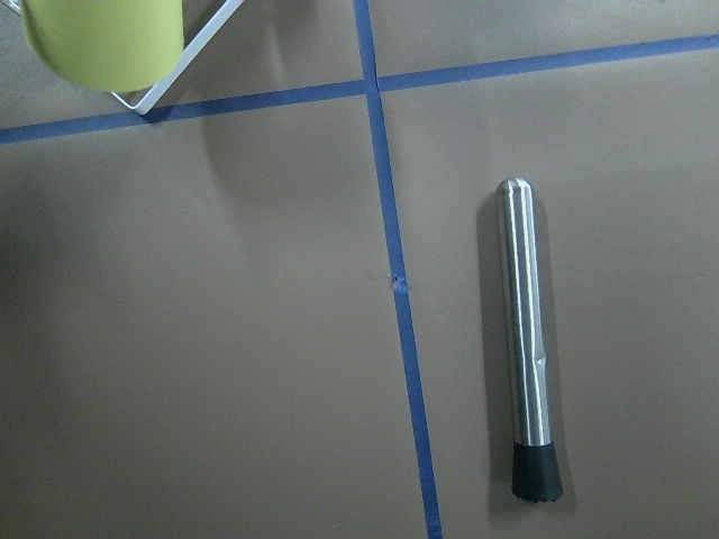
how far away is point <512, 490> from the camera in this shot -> 34.7 cm
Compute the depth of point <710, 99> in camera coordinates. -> 35.7 cm
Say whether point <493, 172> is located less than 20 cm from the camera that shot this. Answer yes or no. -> no
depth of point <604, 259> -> 35.7 cm
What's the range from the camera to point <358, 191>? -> 35.3 cm
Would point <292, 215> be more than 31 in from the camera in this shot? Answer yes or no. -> no
